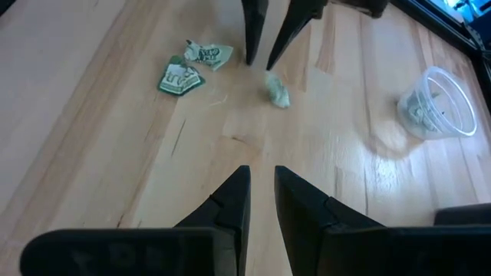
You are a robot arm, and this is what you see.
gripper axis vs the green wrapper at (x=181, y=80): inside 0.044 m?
No.
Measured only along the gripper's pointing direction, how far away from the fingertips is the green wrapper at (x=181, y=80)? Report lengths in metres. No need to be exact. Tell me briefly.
0.13 m ahead.
